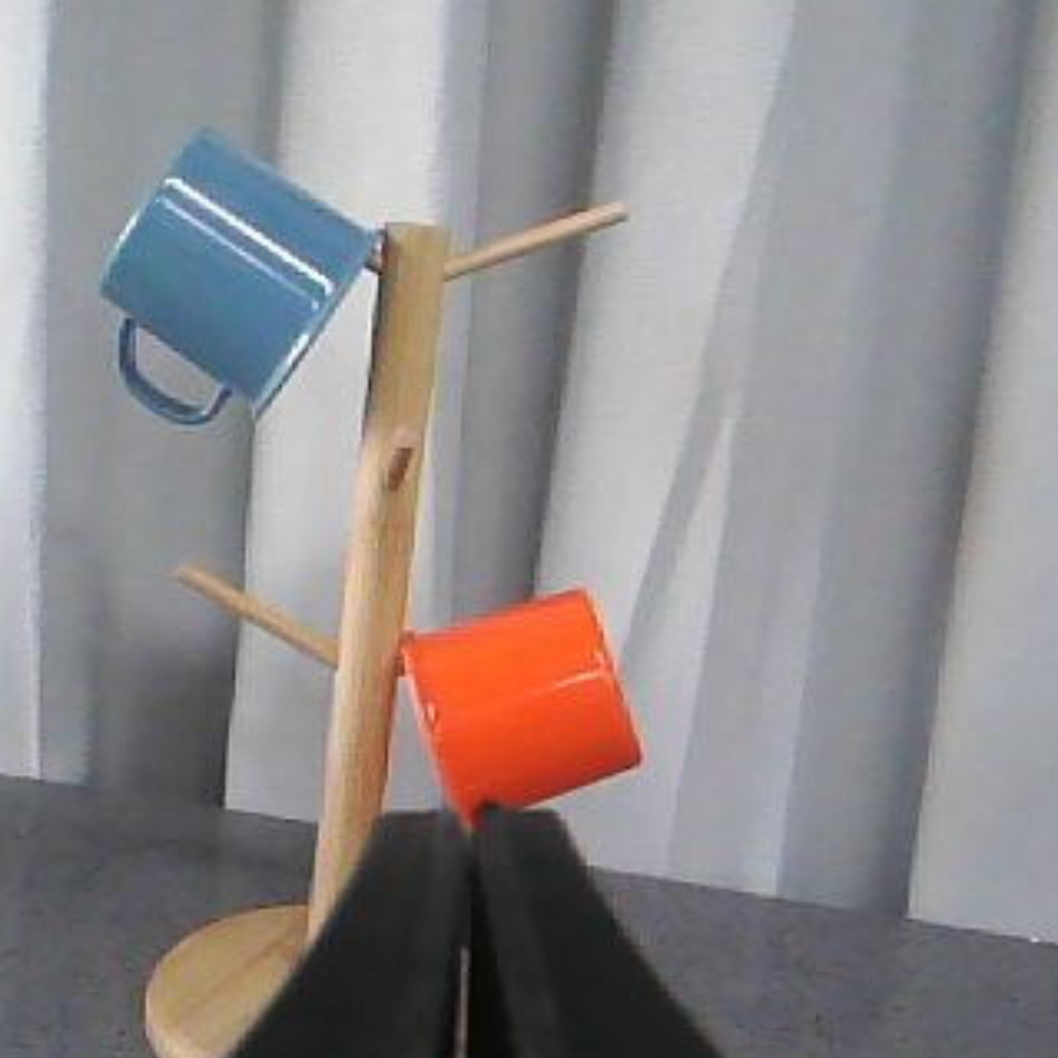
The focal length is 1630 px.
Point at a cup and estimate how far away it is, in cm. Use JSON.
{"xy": [230, 266], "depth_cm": 50.5}
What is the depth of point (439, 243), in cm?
52.4
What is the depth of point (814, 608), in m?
0.703
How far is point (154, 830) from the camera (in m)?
0.731
